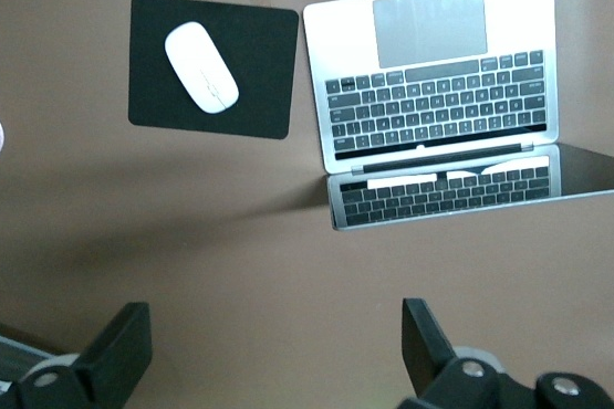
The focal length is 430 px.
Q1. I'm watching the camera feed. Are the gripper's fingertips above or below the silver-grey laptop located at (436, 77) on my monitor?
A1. below

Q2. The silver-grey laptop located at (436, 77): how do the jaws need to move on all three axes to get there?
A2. 6.8 inches right, 4.6 inches up, 14.9 inches forward

